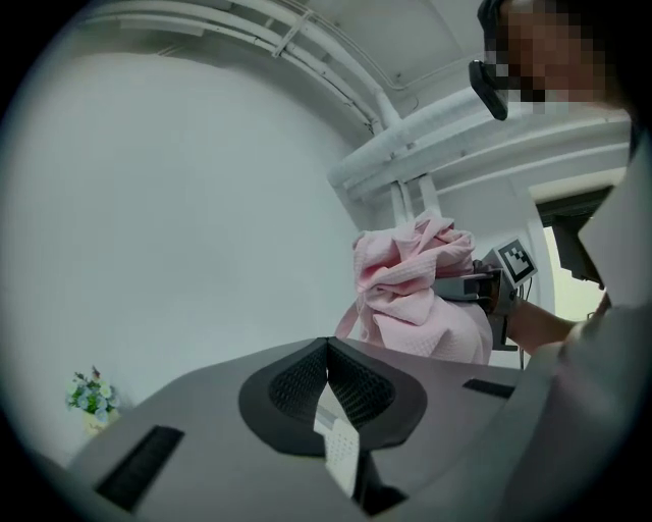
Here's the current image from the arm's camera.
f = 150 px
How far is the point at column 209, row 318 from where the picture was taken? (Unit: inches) Close to 17.3 inches.
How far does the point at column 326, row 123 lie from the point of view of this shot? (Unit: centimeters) 111.0 centimeters or so.
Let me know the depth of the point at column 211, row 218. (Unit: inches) Looks like 19.4 inches.
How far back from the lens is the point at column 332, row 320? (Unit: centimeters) Around 81.1 centimeters.
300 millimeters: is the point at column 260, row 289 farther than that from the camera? Yes.
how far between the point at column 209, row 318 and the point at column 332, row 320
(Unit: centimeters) That's roughly 58.9 centimeters.
